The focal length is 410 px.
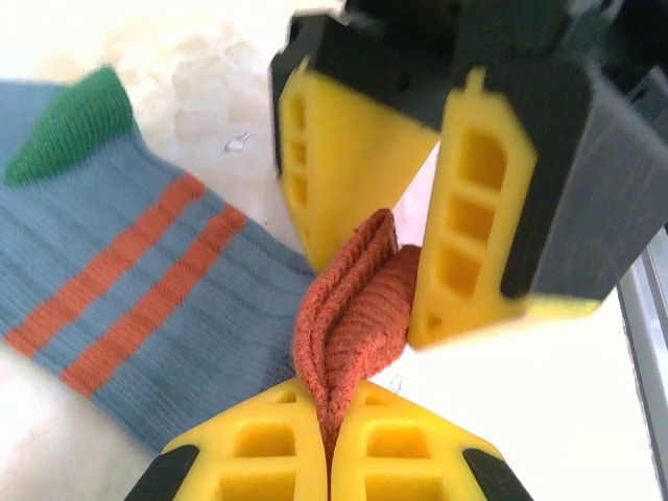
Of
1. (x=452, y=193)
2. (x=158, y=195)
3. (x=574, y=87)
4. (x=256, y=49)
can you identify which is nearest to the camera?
(x=574, y=87)

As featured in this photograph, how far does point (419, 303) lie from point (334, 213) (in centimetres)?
4.7

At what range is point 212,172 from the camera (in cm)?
17.6

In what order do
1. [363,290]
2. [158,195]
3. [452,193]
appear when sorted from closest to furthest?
[452,193]
[363,290]
[158,195]

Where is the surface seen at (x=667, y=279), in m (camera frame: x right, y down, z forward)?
(0.204, 0.015, 0.243)

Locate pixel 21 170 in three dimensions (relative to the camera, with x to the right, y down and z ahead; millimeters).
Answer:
(-107, -29, 142)

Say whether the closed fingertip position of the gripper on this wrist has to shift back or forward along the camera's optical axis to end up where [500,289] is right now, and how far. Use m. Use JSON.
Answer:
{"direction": "back", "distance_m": 0.020}

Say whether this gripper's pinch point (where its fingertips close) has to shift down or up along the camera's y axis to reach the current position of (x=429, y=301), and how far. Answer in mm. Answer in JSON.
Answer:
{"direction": "up", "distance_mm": 24}

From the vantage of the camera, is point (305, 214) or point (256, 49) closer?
point (305, 214)

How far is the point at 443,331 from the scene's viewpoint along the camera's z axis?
3.52 inches

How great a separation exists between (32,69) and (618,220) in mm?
216

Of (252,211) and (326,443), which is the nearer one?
(326,443)

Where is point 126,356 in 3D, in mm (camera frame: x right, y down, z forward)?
(-60, 31, 123)

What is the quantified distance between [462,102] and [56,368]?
0.126 metres

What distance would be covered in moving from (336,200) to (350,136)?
2.0 centimetres

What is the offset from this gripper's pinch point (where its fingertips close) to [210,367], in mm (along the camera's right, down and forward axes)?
(-37, 1, 34)

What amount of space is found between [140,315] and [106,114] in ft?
0.259

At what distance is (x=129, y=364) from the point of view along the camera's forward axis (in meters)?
0.122

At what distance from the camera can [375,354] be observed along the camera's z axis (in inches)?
3.39

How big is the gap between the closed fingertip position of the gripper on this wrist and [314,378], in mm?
19

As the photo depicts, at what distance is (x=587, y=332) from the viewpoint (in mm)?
200

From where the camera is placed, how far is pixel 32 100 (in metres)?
0.164

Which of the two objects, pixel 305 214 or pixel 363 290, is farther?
pixel 305 214

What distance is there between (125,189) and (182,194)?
0.020 metres

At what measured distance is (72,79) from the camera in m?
0.177

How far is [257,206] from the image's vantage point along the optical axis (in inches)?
6.86

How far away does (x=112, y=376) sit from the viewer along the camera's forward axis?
0.119m
